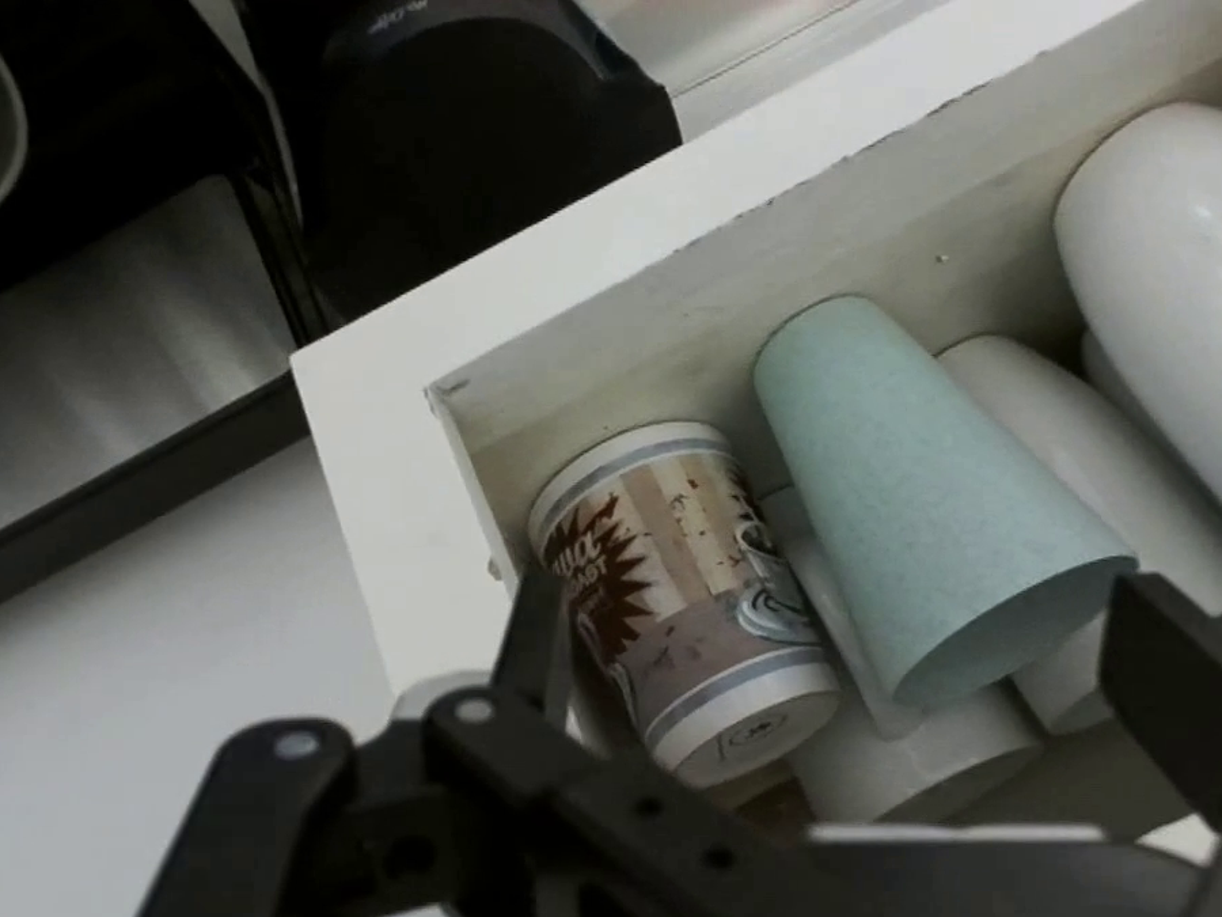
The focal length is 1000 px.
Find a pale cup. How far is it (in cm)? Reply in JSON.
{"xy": [932, 477], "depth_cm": 30.3}
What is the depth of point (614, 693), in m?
0.360
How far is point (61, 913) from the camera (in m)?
0.607
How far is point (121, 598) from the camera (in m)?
0.675
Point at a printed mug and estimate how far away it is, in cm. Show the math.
Position in the image: (686, 584)
Edge pixels: (601, 443), (767, 765)
Apparent size = √((767 − 601)² + (765 − 443)²) = 362 px
True size ≈ 13.2 cm
Distance = focal length × true size ÷ apparent size = 1000 × 13.2 ÷ 362 = 36.5 cm
